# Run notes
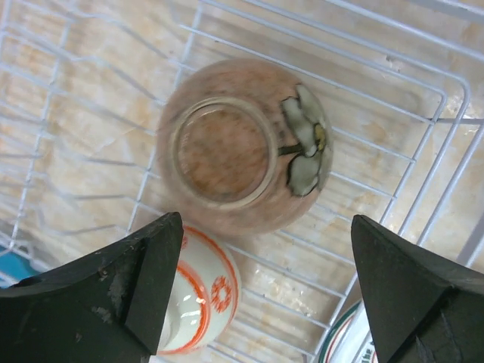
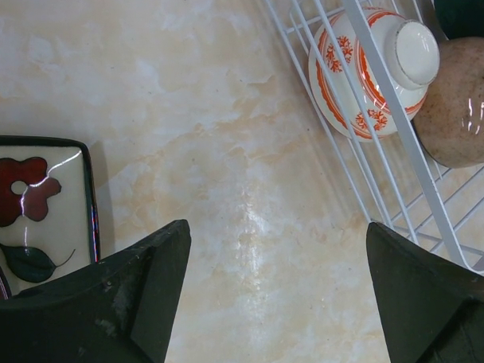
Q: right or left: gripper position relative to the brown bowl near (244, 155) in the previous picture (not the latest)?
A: right
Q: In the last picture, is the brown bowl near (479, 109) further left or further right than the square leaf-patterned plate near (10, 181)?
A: right
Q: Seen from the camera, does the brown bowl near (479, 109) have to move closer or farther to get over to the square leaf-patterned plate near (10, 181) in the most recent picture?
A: closer
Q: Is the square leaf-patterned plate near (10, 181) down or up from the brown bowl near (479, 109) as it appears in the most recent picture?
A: down
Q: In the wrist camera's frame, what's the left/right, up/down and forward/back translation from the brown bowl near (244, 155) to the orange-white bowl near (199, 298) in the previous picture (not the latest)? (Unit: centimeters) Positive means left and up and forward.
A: [+3.5, -9.9, +4.4]
